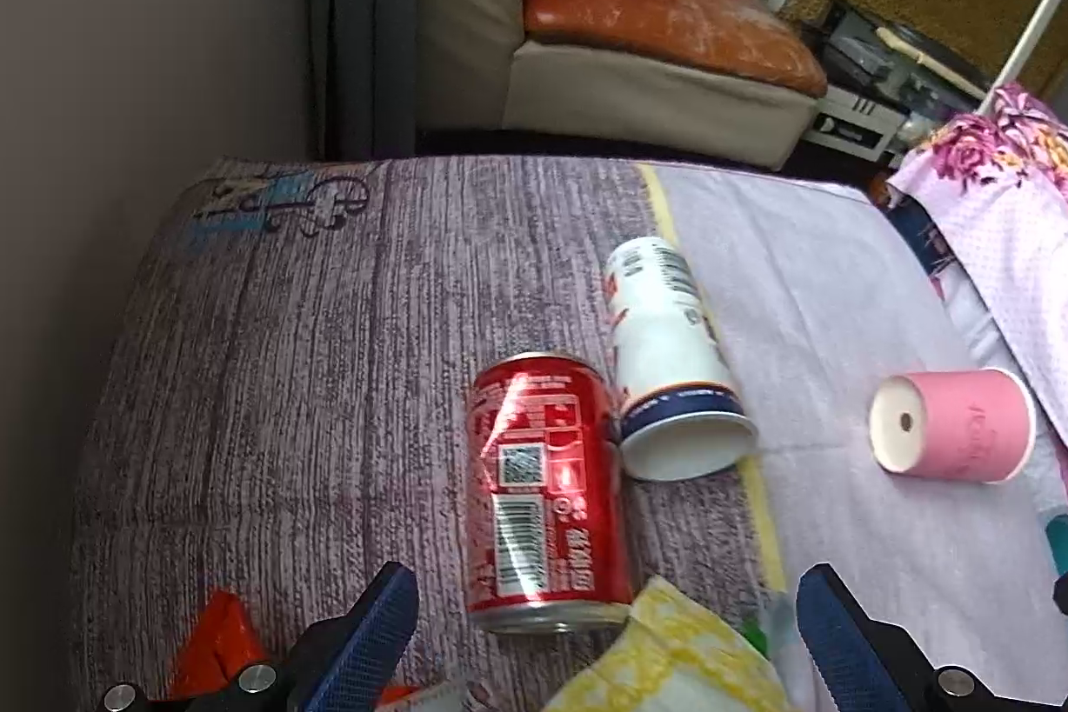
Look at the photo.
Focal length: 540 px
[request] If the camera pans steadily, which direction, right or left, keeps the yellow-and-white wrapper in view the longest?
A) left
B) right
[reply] B)
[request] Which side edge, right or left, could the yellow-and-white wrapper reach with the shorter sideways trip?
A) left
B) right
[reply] B)
